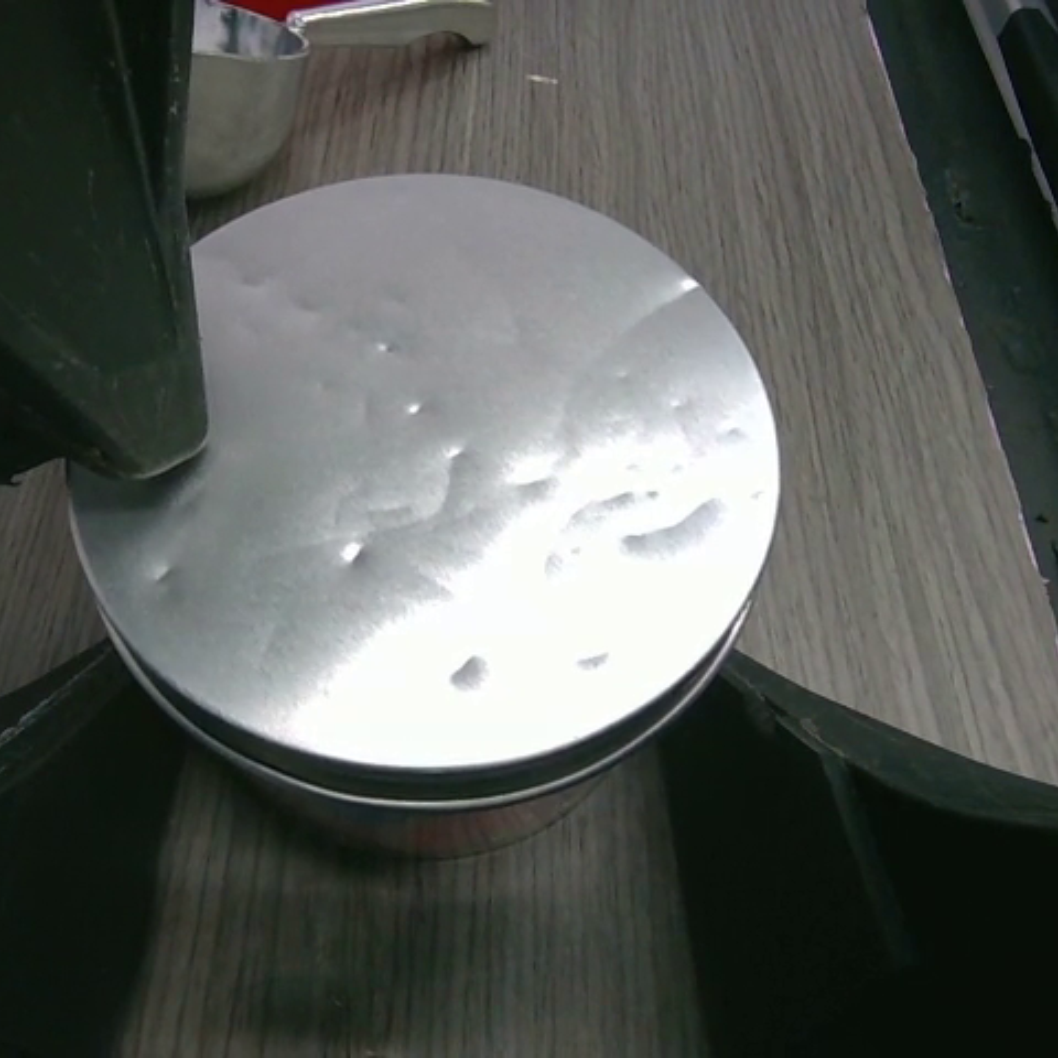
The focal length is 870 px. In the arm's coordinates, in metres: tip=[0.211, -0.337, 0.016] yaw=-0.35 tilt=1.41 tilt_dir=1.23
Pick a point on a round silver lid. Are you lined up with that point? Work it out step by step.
Round silver lid: pixel (468, 523)
Going straight down, the gripper lands at: (423, 639)
Offset right in the picture ~ 0.009 m
Offset up in the picture ~ -0.012 m, ignoring height (the point only appears above the landing spot because of the viewpoint)
Picture right, in the arm's axes = (cos(yaw), sin(yaw)) = (cos(-0.35), sin(-0.35)) = (0.939, -0.343)
Picture up, in the arm's axes = (-sin(yaw), cos(yaw)) = (0.343, 0.939)
Move = offset right * picture right + offset up * picture up = 0.009 * (0.939, -0.343) + (-0.012) * (0.343, 0.939) = (0.004, -0.014) m
New position = tip + move = (0.211, -0.337) + (0.004, -0.014) = (0.215, -0.351) m
Distance to move = sqrt(0.004**2 + (-0.014)**2) = 0.015 m
Lined up (within 0.02 m)? 0.015 < 0.02, so yes
